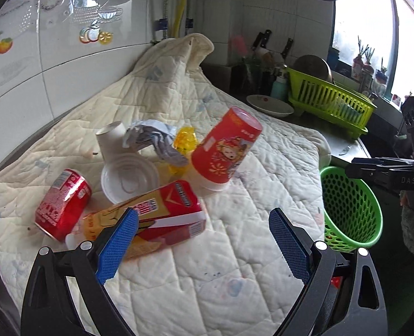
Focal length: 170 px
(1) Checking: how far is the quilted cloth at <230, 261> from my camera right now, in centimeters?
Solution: The camera is 19.7 centimeters from the quilted cloth at <230, 261>.
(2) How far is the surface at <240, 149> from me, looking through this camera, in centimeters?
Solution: 23.3 centimeters from the camera.
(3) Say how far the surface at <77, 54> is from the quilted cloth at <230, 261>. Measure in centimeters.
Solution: About 46.9 centimeters.
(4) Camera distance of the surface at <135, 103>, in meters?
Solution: Estimated at 0.381 meters.
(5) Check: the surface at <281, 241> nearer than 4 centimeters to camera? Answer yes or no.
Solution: No
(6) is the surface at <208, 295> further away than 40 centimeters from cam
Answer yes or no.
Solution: No
